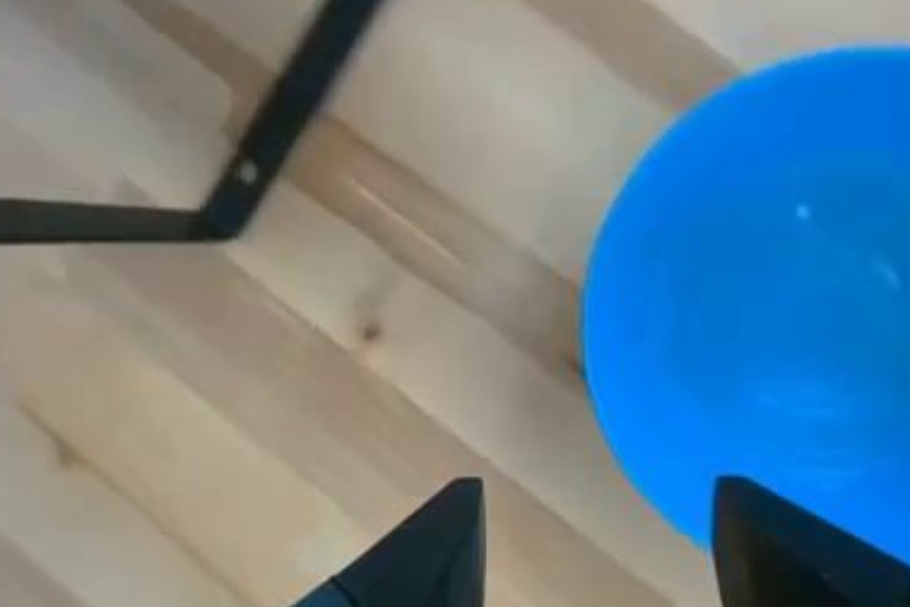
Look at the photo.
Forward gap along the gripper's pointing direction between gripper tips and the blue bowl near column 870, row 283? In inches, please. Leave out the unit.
4.3
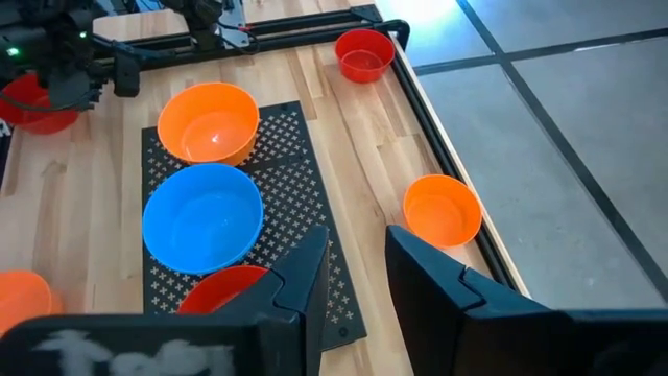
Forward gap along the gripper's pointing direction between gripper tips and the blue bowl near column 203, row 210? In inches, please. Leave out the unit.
10.1
